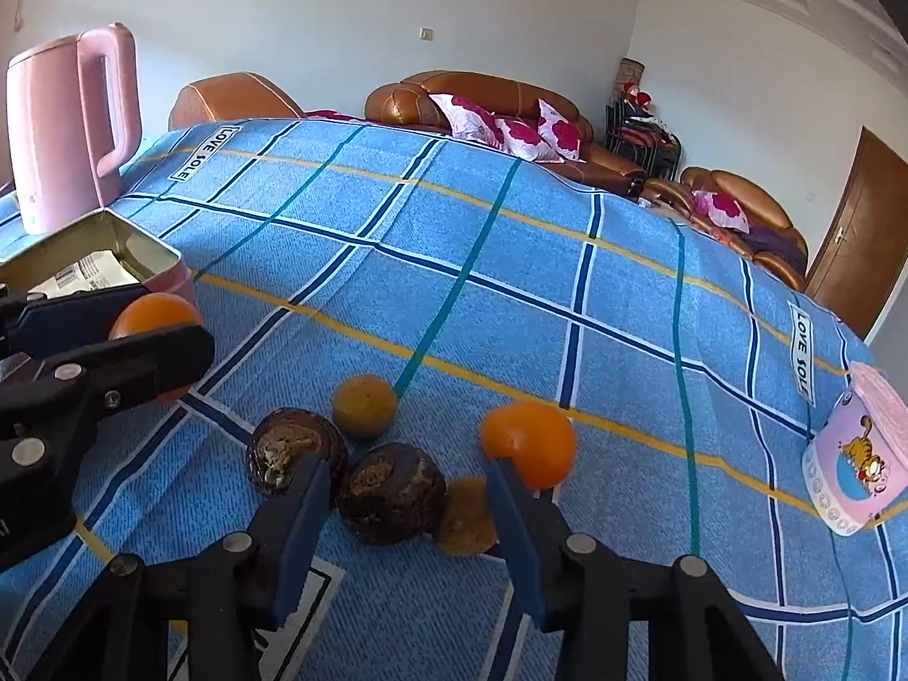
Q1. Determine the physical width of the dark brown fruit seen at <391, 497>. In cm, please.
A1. 3.6

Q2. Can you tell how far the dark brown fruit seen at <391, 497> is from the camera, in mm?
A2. 116

